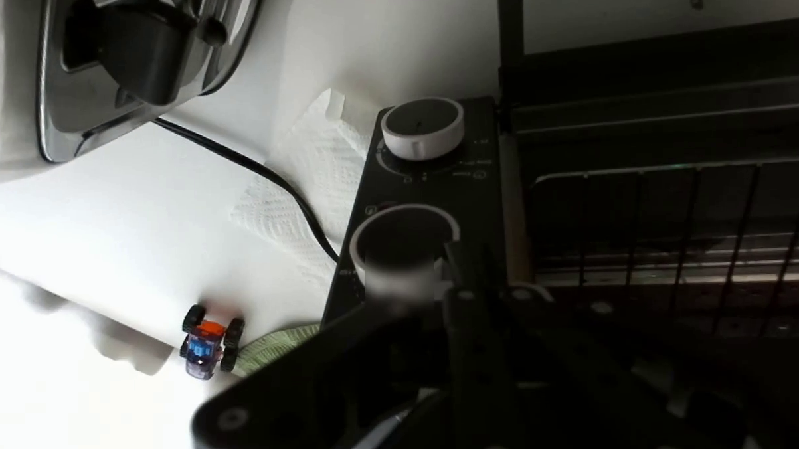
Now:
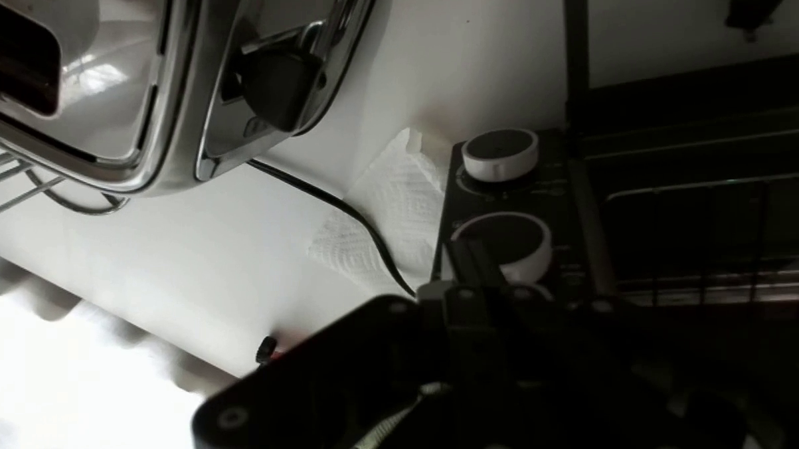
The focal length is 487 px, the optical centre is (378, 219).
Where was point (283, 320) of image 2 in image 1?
[211, 288]
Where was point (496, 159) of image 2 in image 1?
[415, 136]
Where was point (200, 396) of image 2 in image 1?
[131, 364]
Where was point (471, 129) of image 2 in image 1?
[400, 91]
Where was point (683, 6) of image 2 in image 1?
out of view
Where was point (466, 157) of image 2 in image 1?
[385, 131]
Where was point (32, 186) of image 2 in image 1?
out of view
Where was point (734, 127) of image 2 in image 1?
[673, 103]
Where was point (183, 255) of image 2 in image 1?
[95, 220]
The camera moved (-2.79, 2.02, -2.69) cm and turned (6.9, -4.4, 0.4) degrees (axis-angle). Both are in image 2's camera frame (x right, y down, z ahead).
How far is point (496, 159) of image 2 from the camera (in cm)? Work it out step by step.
Same point in image 1: (415, 136)
Lens distortion: small
With the camera's turn undone = (415, 136) rotated by (-6.9, 4.4, -0.4) degrees = (452, 195)
Parallax in x = 452 − 496 = -44 px
Pixels from centre = 452 − 378 = 74 px
Depth = (focal length × move right − pixels from centre × move ahead) ÷ parallax = (487 × (-2.79) − 74 × (-2.69)) ÷ (-44) = (-1358.73 − (-199.06)) ÷ (-44) = -1159.67 ÷ (-44) = 26.4 cm
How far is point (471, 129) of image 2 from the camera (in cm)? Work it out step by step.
Same point in image 1: (400, 91)
Lens distortion: small
With the camera's turn undone = (400, 91) rotated by (-6.9, 4.4, -0.4) degrees = (436, 151)
Parallax in x = 436 − 471 = -35 px
Pixels from centre = 436 − 378 = 58 px
Depth = (focal length × move right − pixels from centre × move ahead) ÷ parallax = (487 × (-2.79) − 58 × (-2.69)) ÷ (-35) = (-1358.73 − (-156.02)) ÷ (-35) = -1202.71 ÷ (-35) = 34.4 cm
